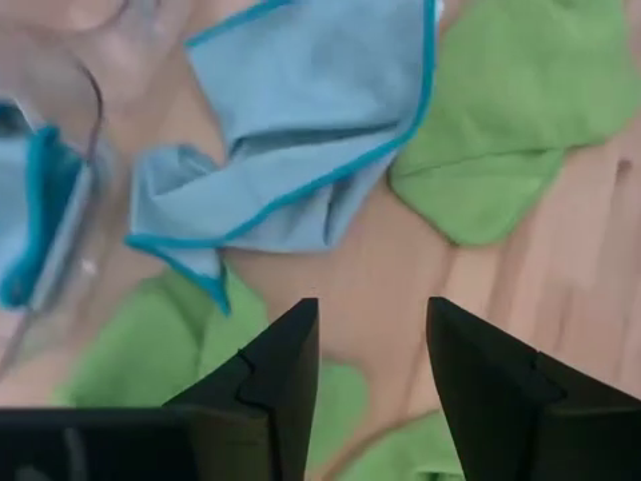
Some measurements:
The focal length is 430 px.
In camera coordinates, the spot at pixel (318,104) has a depth of 32.5 centimeters.
For the spot at pixel (409,251) versus the spot at pixel (55,404), the deeper object is the spot at pixel (409,251).
The spot at pixel (178,352) has a depth from the camera of 27.4 centimeters.
The camera is separated from the spot at pixel (414,430) by 31.1 centimeters.
The vector from the spot at pixel (414,430) to the spot at pixel (178,352) has a length of 17.7 centimeters.
